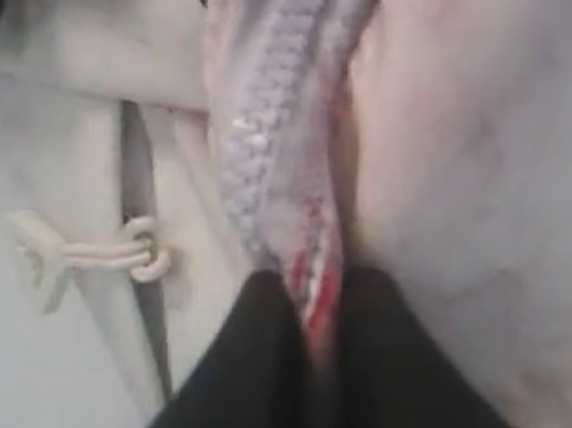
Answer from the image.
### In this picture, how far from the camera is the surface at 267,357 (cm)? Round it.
10 cm.

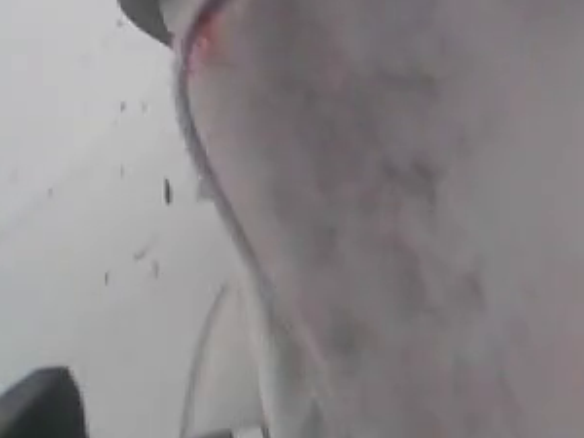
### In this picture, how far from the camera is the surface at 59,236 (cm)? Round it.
34 cm.

